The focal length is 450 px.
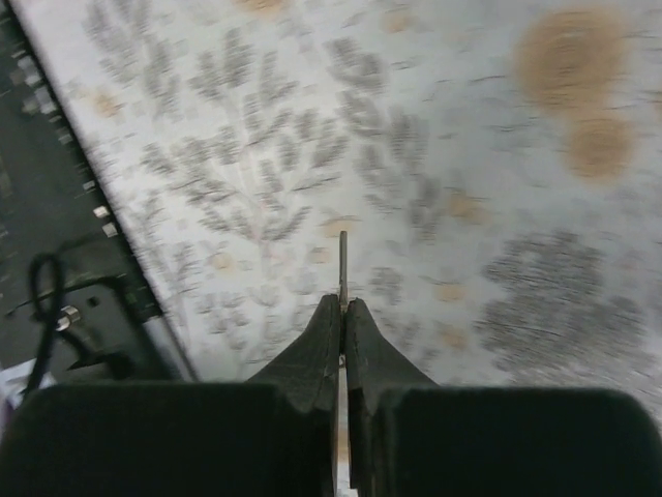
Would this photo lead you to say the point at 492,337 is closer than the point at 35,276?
Yes

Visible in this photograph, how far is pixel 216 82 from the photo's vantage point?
21.6 centimetres

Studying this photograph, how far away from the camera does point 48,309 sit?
26.4 centimetres

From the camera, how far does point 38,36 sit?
0.720ft

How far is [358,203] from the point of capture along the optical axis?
8.90 inches

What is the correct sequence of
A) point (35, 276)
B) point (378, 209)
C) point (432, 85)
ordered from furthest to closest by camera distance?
1. point (35, 276)
2. point (378, 209)
3. point (432, 85)

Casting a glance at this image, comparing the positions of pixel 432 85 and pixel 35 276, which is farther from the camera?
pixel 35 276

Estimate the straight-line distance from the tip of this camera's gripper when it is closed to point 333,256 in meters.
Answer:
0.090

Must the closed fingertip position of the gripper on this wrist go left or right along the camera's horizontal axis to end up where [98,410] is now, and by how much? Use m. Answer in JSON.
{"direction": "left", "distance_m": 0.022}

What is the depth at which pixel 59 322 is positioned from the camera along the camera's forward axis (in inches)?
10.45

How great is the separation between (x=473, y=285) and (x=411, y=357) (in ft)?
0.182

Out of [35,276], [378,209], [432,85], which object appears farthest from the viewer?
[35,276]

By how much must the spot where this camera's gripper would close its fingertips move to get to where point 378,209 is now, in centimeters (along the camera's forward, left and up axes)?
(7.7, -1.9, 4.0)

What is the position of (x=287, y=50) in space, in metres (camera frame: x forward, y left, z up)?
(0.207, 0.020, 0.091)

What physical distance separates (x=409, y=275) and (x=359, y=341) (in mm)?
138

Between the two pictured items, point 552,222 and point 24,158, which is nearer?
point 552,222

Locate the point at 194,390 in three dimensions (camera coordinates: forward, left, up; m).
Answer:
(0.035, 0.010, -0.011)

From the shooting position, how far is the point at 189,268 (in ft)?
0.824

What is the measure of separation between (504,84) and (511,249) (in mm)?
79

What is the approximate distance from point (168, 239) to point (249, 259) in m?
0.046

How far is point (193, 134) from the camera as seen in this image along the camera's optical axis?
0.739 ft

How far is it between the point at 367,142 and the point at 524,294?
0.114 meters

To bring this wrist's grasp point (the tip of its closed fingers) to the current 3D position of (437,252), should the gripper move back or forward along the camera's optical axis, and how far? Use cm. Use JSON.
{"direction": "forward", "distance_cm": 8.0}

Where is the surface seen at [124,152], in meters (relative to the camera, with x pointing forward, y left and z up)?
(0.233, 0.106, 0.049)

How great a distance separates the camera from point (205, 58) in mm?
213

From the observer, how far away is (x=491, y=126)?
0.674 feet

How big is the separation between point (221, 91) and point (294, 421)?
0.666 feet
